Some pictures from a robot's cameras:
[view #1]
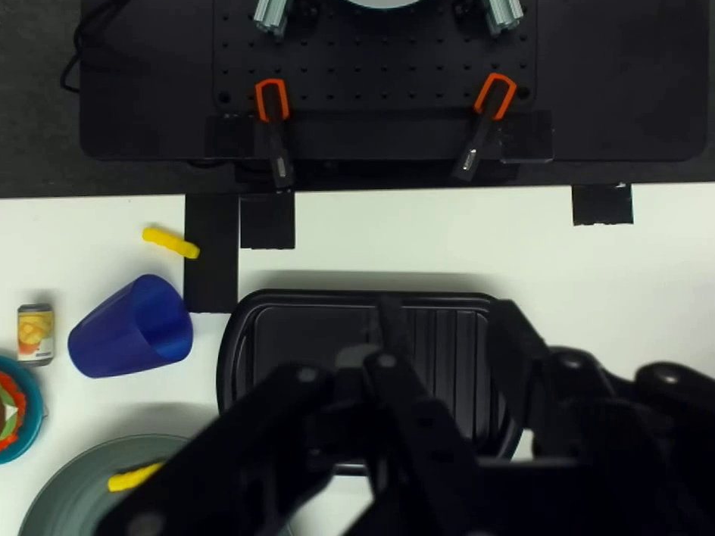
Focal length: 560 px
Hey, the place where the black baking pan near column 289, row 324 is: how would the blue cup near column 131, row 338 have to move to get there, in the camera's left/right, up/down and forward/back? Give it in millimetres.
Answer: right 121 mm, then up 5 mm, then forward 46 mm
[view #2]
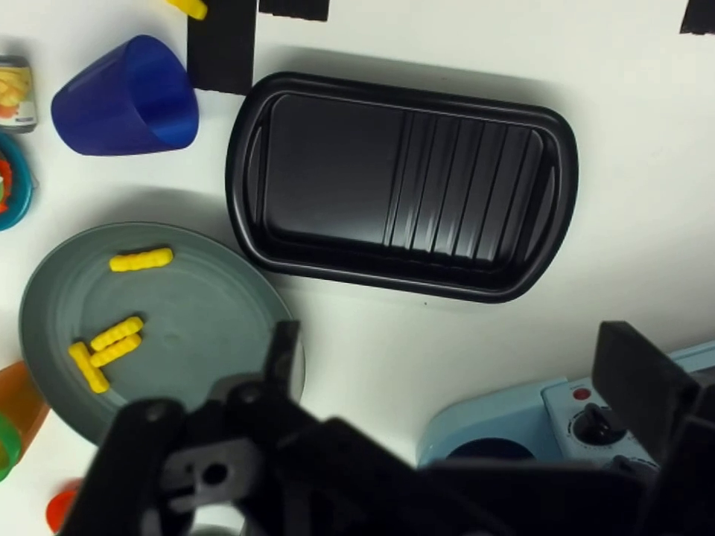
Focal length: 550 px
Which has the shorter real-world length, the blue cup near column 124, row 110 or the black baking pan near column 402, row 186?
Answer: the blue cup
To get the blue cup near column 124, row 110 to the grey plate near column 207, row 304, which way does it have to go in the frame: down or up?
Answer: down
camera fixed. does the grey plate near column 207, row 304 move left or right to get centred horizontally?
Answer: right
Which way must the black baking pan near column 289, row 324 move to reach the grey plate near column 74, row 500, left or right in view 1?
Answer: left
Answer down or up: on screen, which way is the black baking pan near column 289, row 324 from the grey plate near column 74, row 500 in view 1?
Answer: up
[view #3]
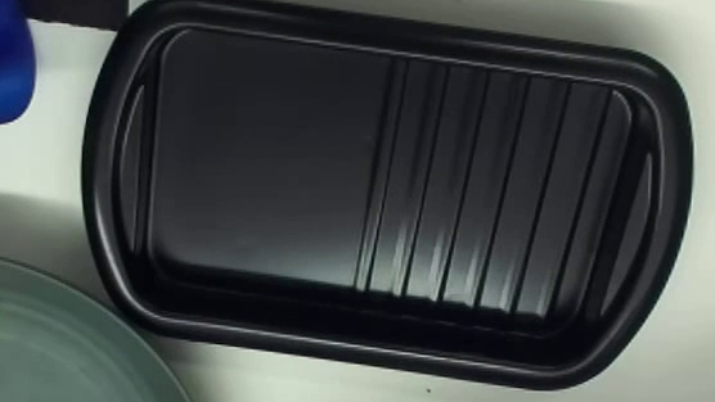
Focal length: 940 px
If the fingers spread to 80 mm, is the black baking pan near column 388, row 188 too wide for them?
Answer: yes
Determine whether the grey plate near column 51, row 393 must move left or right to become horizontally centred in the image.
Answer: right
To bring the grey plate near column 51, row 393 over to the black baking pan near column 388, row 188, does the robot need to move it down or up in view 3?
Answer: up
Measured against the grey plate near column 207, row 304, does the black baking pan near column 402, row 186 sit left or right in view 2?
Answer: right
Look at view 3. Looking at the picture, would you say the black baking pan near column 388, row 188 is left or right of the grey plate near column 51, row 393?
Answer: right
